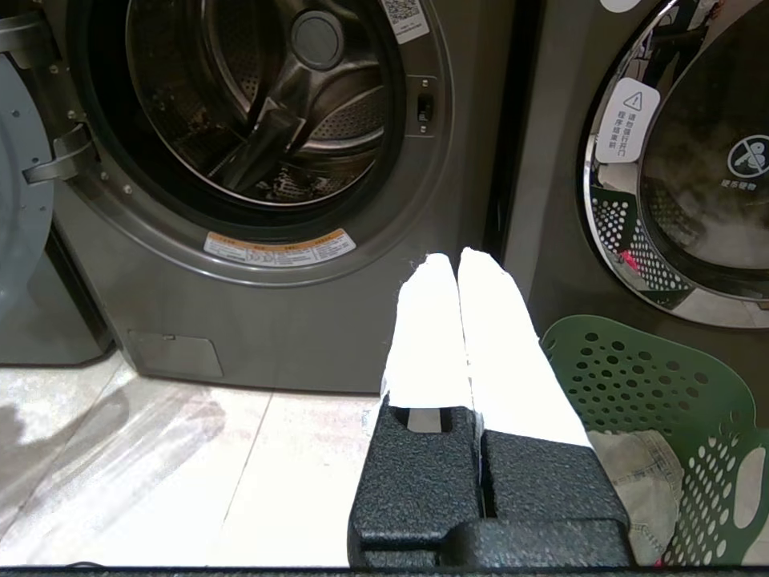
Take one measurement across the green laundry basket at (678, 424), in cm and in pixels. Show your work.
Physical span ~ 32.0 cm
Edges: (619, 323), (750, 546)
Span in the image = sqrt((750 - 619)**2 + (546 - 323)**2) = 259 px
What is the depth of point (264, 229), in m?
0.84
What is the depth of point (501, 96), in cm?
67.0
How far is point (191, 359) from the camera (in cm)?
99.9
